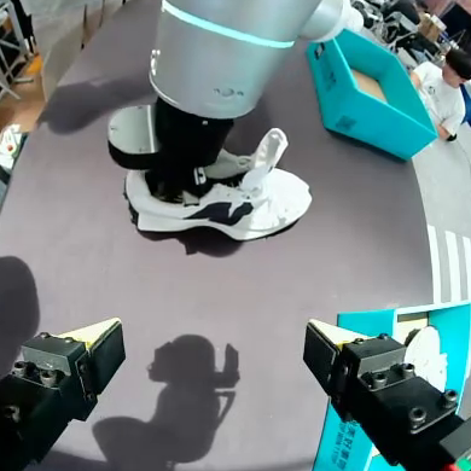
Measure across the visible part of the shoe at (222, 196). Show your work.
Actual size: about 25.7 cm
Opposite edges: (136, 222), (294, 176)
Size in pixels = sqrt((294 - 136)^2 + (222 - 176)^2) = 165 px
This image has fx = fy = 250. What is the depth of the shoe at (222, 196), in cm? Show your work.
Depth = focal length * actual size / size in pixels = 250 * 25.7 / 165 = 38.9 cm
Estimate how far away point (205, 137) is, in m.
0.222
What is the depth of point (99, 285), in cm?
35.4
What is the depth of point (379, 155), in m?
0.539
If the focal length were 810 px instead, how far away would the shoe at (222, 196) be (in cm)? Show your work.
Depth = focal length * actual size / size in pixels = 810 * 25.7 / 165 = 126.2 cm
